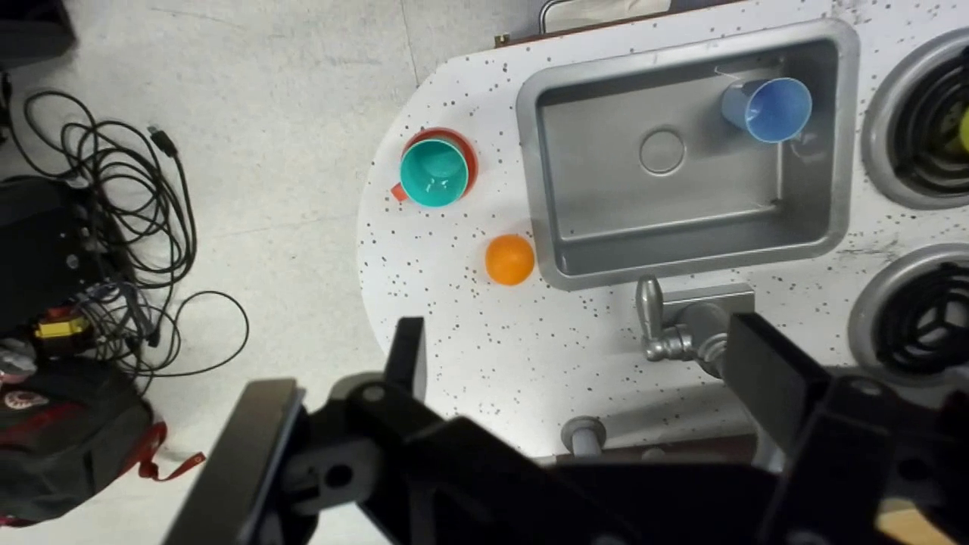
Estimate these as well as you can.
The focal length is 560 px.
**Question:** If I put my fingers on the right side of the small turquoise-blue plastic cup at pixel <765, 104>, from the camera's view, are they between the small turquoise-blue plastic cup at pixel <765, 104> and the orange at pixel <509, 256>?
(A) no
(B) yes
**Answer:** (A) no

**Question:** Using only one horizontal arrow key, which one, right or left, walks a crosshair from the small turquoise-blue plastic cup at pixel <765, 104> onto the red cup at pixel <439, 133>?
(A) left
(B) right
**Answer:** (A) left

